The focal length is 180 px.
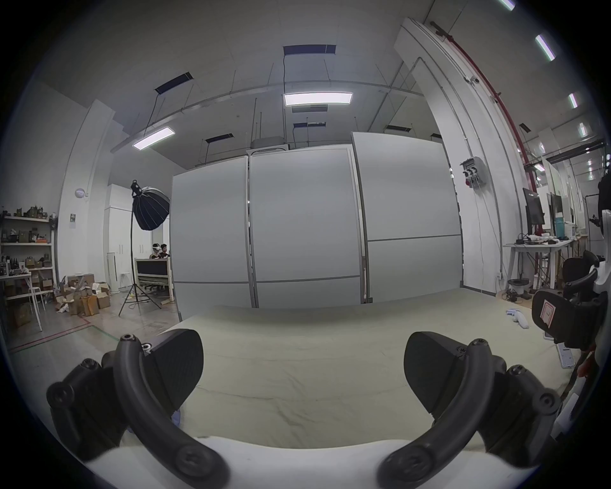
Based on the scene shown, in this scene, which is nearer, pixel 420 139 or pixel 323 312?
pixel 323 312

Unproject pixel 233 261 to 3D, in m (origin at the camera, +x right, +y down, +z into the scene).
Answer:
(-0.670, 0.155, 1.598)

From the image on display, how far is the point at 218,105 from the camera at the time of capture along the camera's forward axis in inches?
166.17

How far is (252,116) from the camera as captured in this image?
16.804 ft

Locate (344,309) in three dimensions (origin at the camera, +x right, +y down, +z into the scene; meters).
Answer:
(0.247, 0.411, 1.084)

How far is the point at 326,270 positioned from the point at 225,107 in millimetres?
6166

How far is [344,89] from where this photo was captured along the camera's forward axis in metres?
3.276

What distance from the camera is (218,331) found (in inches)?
31.20

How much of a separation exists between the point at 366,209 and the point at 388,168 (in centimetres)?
49.8

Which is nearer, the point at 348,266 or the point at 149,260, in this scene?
the point at 348,266

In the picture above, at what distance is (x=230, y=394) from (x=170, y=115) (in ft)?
18.132

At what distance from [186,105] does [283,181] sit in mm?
4678

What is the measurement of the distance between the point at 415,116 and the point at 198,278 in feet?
26.939

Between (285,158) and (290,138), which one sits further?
(290,138)

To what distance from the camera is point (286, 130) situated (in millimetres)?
6348

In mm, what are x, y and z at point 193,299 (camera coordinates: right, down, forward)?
(-1179, 574, 1616)

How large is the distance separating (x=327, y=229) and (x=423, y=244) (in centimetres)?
96.9

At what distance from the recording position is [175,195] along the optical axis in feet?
5.393

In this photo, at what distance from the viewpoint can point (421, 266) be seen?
1525mm

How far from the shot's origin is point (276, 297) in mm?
1584

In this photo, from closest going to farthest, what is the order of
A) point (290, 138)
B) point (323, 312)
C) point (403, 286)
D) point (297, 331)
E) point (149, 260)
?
point (297, 331)
point (323, 312)
point (403, 286)
point (149, 260)
point (290, 138)

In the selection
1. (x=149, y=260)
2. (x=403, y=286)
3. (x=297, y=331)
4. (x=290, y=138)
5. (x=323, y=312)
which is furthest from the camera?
(x=290, y=138)

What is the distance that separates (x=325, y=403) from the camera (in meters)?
0.359
